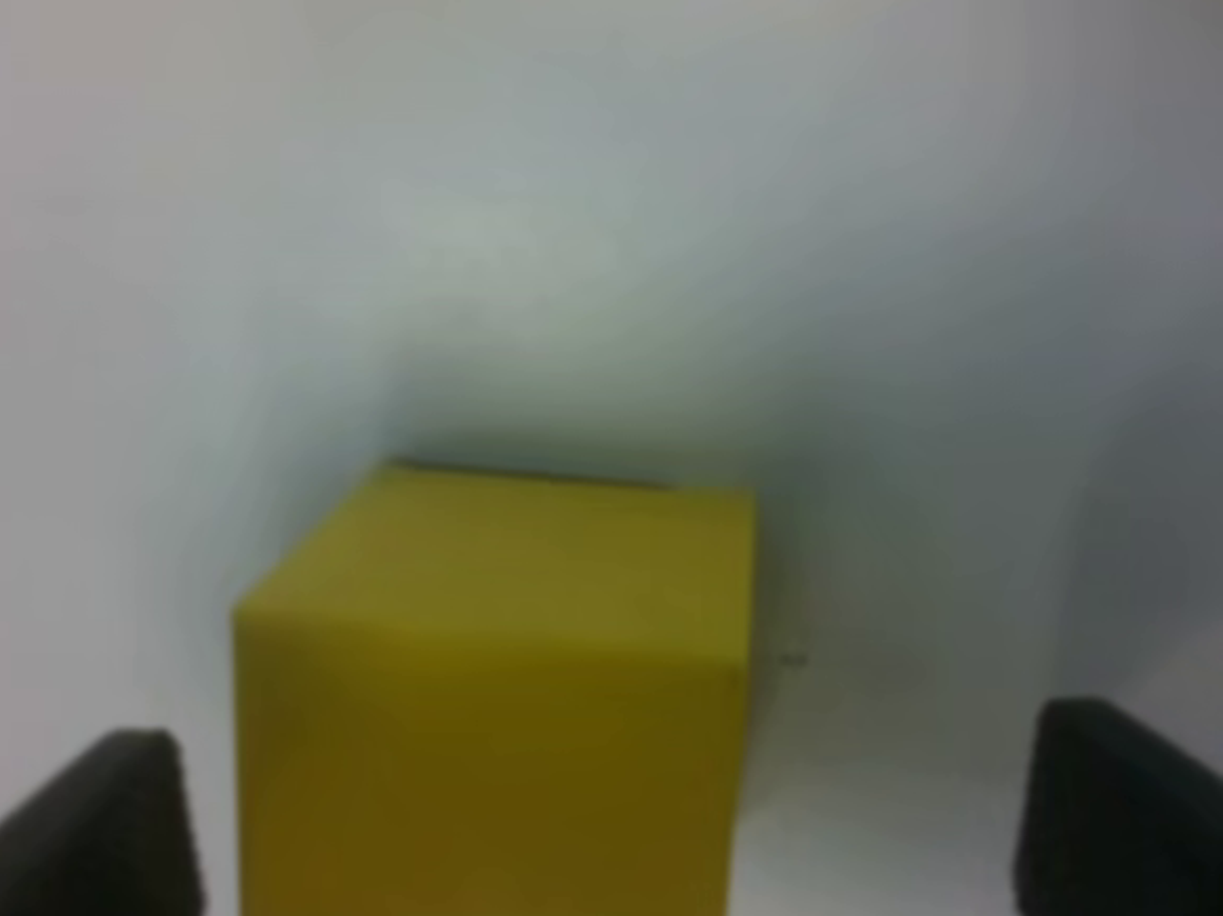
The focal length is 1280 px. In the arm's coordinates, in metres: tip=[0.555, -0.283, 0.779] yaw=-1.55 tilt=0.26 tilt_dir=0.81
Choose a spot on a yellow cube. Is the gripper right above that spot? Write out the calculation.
Yellow cube: at (510, 708)
Where the gripper would land: (580, 773)
Error right in the image ≈ -0.002 m
Error up in the image ≈ 0.016 m
Image right, in the arm's axes = (cos(yaw), sin(yaw)) = (cos(-1.55), sin(-1.55)) = (0.021, -1.000)
Image up, in the arm's axes = (-sin(yaw), cos(yaw)) = (1.000, 0.021)
Move = error right × image right + error up × image up = -0.002 × (0.021, -1.000) + 0.016 × (1.000, 0.021) = (0.016, 0.002) m
New position = tip + move = (0.555, -0.283) + (0.016, 0.002) = (0.571, -0.281) m
Distance to move = √(0.016² + 0.002²) = 0.016 m
Lined up (within 0.02 m)? 0.016 < 0.02, so yes
